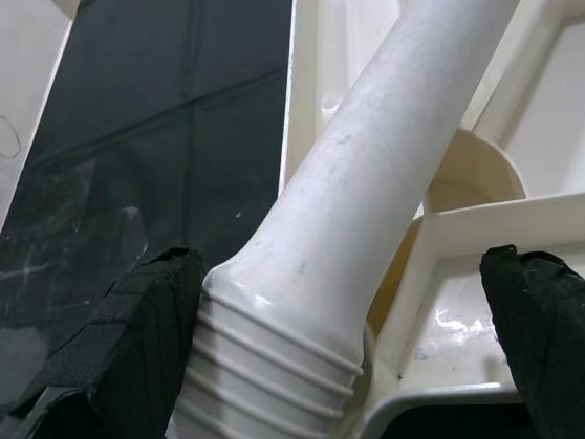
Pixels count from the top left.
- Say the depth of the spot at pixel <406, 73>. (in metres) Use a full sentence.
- The depth of the spot at pixel <406, 73> is 0.116 metres.
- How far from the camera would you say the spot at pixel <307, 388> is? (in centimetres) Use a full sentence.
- The estimated depth of the spot at pixel <307, 388> from the camera is 8.8 centimetres.
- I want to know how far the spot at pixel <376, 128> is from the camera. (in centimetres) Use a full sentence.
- From the lens, the spot at pixel <376, 128> is about 11.0 centimetres away.
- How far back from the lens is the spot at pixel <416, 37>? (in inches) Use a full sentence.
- The spot at pixel <416, 37> sits 4.8 inches from the camera.
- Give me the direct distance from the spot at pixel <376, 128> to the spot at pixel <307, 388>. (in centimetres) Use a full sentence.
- The spot at pixel <307, 388> lies at a distance from the spot at pixel <376, 128> of about 6.6 centimetres.
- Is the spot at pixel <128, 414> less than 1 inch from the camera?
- No
